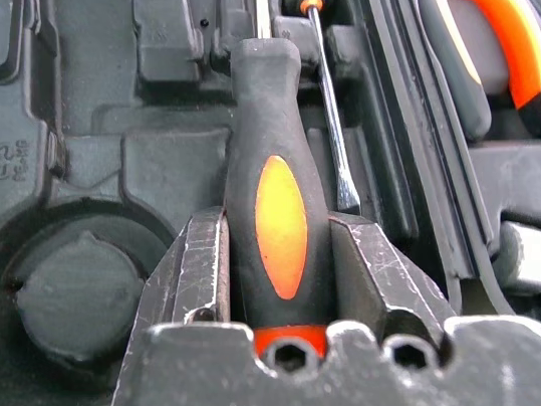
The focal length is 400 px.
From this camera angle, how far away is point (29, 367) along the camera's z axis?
0.319ft

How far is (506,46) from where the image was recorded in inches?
6.61

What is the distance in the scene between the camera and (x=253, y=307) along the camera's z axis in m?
0.080

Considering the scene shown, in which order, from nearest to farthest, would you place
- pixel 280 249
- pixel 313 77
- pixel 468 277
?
pixel 280 249, pixel 468 277, pixel 313 77

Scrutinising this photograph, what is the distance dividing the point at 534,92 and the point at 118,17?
6.51 inches

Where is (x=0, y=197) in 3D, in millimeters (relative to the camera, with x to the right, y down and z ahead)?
(-76, -2, 107)

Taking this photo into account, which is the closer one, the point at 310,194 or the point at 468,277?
the point at 310,194

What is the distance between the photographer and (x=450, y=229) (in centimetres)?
12.6

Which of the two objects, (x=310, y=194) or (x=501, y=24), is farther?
(x=501, y=24)

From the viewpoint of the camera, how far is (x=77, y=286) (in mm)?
107

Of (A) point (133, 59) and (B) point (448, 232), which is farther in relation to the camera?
(A) point (133, 59)

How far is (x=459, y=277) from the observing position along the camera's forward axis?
0.392 ft

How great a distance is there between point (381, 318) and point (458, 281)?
2.70 inches

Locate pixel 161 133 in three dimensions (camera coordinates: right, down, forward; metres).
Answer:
(-0.034, -0.022, 0.124)

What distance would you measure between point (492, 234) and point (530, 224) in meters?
0.021

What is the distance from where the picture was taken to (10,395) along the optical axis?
0.292ft

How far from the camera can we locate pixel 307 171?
89 millimetres

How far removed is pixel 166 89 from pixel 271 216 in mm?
79

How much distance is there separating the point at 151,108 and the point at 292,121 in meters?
0.070

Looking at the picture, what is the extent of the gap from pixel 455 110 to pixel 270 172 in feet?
0.288

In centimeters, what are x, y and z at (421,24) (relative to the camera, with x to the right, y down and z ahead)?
(5.7, -6.7, 15.5)

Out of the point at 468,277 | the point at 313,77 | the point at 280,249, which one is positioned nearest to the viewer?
the point at 280,249

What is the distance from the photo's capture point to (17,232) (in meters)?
0.108
